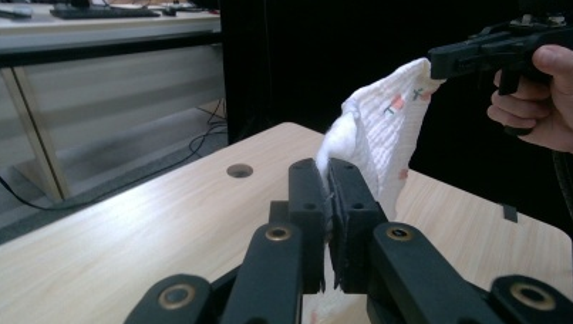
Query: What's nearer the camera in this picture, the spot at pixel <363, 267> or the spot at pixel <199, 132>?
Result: spot at pixel <363, 267>
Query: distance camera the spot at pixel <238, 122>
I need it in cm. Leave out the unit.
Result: 159.1
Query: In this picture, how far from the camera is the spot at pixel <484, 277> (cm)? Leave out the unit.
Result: 40.5
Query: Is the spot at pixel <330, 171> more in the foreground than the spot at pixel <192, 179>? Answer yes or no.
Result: yes
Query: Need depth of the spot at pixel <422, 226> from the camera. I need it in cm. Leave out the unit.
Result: 48.4
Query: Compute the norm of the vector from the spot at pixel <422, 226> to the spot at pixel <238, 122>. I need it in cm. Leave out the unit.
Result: 123.8
